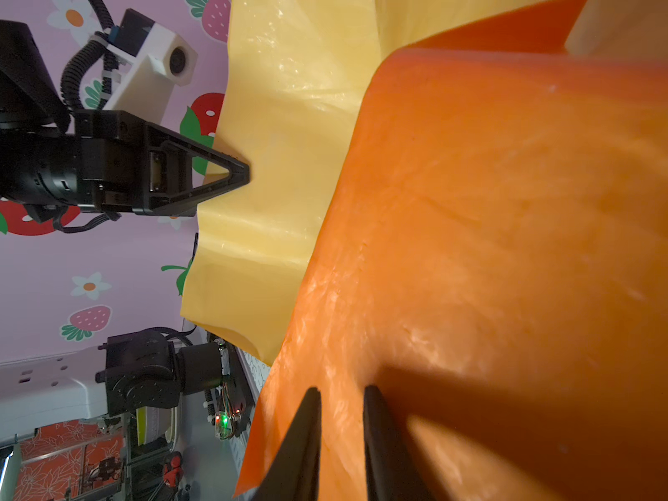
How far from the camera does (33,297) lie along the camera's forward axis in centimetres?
55.2

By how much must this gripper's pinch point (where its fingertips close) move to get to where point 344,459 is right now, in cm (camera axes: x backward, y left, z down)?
(-0.1, -0.1, 1.8)

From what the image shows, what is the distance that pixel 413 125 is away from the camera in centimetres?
8.5

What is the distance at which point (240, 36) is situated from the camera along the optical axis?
8.26 inches

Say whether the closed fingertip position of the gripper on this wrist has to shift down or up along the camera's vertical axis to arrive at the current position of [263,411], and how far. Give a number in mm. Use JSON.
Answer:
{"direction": "down", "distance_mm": 27}

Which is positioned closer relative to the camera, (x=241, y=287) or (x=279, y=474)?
(x=279, y=474)

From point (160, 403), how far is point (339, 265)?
38.6cm

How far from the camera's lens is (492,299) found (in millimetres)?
66

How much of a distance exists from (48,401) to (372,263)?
39.6 cm

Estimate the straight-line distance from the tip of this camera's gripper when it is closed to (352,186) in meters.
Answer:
0.071

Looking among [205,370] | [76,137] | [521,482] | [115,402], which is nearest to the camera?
[521,482]

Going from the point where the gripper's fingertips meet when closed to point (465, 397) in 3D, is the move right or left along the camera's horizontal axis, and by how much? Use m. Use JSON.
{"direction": "right", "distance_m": 0.030}

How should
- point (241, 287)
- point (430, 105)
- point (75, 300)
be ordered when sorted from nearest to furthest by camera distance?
point (430, 105) < point (241, 287) < point (75, 300)

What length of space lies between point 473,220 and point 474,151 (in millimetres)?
17

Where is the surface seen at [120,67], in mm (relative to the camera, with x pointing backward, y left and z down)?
(-224, 168, -136)

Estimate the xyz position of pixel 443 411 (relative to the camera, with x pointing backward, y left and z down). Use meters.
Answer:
(-0.073, -0.028, 0.039)

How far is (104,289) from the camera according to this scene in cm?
61.2

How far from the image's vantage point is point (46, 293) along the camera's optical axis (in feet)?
1.837

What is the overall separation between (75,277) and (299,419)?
0.704m

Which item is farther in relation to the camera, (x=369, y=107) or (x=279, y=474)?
(x=369, y=107)

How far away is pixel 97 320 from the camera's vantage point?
0.635 metres

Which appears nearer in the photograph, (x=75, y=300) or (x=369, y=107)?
(x=369, y=107)

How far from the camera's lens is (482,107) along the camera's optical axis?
7.0cm

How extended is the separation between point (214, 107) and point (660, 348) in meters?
0.649

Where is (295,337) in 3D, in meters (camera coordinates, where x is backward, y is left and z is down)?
(-0.129, 0.017, 0.037)

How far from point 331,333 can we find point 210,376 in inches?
14.55

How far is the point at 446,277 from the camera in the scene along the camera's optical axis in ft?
0.246
